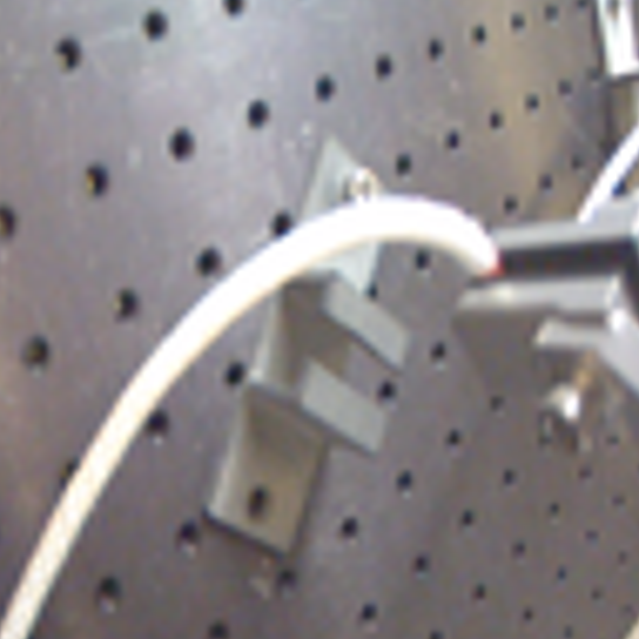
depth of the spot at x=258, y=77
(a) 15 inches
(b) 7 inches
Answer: (b)
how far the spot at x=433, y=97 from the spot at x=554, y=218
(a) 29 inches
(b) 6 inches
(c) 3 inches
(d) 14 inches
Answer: (c)
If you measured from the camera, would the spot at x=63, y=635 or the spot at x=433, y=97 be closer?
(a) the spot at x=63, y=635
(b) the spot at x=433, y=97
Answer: (a)
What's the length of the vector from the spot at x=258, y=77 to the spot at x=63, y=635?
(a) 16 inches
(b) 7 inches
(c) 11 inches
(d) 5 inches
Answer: (d)
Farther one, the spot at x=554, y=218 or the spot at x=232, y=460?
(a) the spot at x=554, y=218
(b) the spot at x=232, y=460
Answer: (a)
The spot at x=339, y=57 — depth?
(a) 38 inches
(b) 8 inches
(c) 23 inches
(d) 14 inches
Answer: (b)
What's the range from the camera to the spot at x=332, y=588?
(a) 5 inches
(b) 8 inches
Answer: (b)
